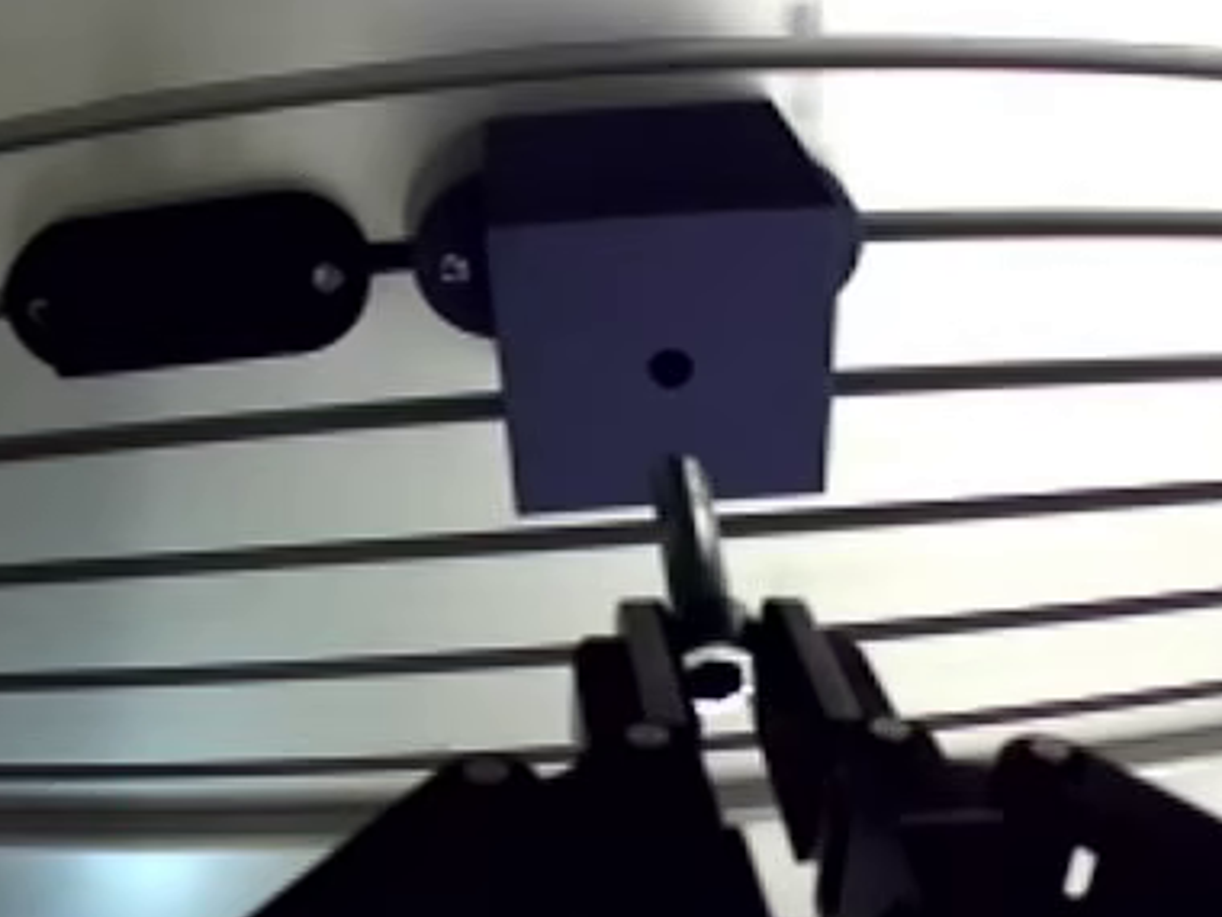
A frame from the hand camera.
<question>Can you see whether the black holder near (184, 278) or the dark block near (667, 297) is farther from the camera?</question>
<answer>the black holder</answer>
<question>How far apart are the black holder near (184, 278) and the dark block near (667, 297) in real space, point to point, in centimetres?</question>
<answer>roughly 13 centimetres</answer>
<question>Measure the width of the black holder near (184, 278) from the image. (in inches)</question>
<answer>roughly 2 inches</answer>
